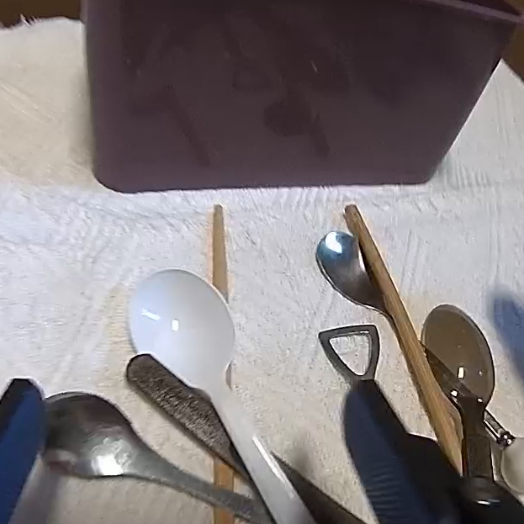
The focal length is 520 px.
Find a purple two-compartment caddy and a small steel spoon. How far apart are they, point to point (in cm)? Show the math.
Purple two-compartment caddy: pixel (283, 83), depth ≈ 19.0 cm
Small steel spoon: pixel (341, 264), depth ≈ 21.0 cm
Difference across the image ≈ 7.5 cm
Depth difference = 21.0 - 19.0 = 2.0 cm
Straight-line distance = sqrt(difference across the image^2 + depth difference^2) = sqrt(7.5^2 + 2.0^2) = 7.8 cm
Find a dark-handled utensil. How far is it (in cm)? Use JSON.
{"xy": [190, 407], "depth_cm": 16.6}
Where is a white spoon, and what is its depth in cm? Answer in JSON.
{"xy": [190, 327], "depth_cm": 18.7}
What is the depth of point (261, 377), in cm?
18.0
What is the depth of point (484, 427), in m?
0.165
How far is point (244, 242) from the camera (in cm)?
21.7
